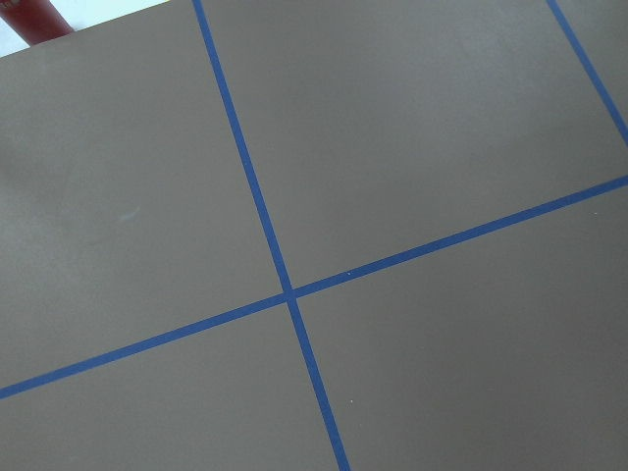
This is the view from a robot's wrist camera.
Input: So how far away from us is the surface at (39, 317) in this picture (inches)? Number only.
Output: 19
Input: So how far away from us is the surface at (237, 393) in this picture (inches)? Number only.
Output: 18
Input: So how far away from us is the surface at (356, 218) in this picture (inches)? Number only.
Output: 19
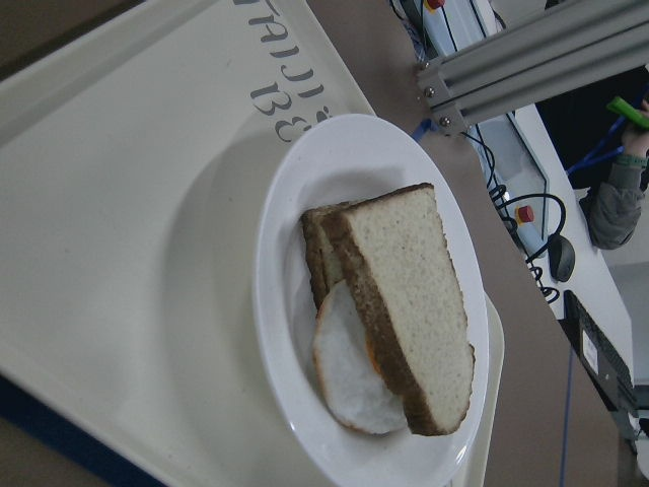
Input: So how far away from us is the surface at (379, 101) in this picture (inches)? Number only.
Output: 15
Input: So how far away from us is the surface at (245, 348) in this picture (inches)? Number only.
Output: 9
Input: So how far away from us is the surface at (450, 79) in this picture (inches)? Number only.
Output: 16
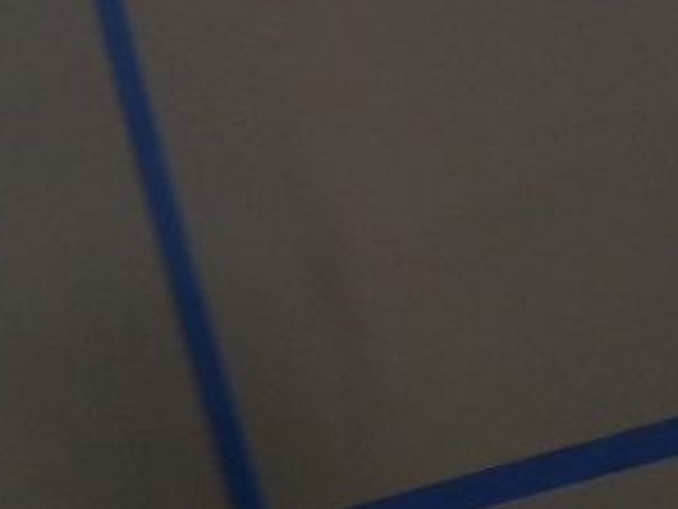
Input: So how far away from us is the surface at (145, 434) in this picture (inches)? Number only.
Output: 12
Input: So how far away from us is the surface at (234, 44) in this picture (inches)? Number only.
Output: 13
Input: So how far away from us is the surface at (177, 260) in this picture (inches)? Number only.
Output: 13
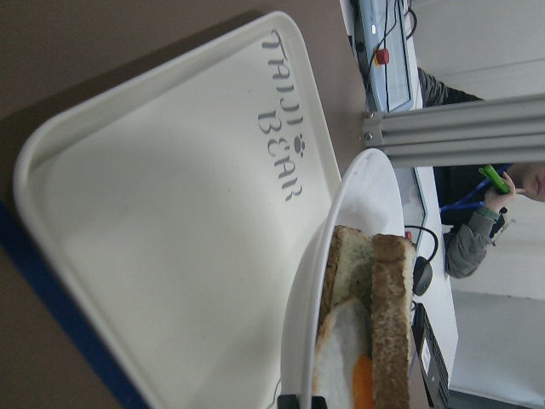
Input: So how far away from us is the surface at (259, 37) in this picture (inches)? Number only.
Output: 12
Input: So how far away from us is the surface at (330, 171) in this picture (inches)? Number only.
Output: 16
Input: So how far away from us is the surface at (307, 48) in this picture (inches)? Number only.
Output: 15
